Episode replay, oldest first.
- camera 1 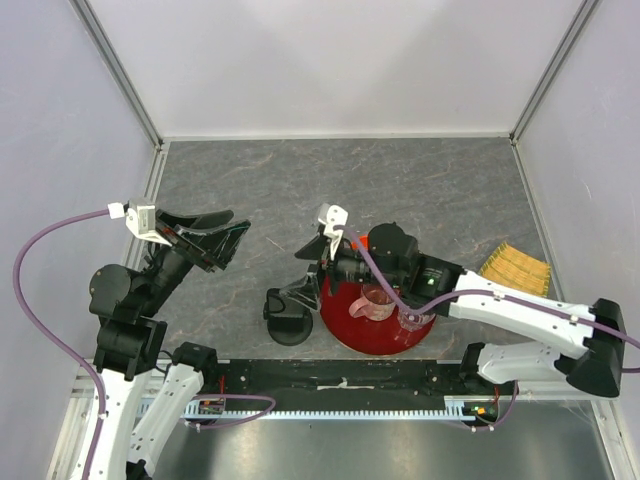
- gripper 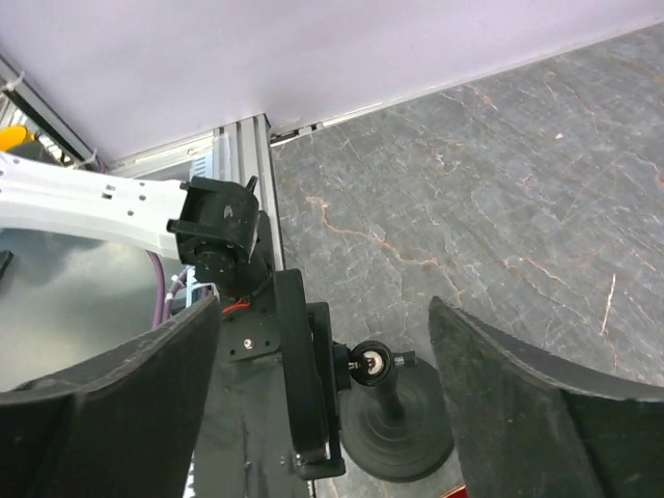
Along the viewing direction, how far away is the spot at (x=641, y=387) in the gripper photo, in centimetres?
roughly 7.0 centimeters
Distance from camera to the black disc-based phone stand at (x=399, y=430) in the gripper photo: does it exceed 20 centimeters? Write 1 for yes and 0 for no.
1
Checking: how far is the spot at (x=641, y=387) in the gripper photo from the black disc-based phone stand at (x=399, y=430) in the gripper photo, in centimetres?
roughly 32.6 centimeters
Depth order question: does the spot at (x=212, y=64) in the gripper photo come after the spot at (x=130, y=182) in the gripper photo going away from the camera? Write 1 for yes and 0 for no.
1
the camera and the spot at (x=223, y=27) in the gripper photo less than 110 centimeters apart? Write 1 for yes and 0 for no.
1
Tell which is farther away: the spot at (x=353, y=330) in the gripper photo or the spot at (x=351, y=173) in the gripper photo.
the spot at (x=351, y=173) in the gripper photo
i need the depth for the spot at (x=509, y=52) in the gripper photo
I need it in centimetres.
roughly 63.8 centimeters
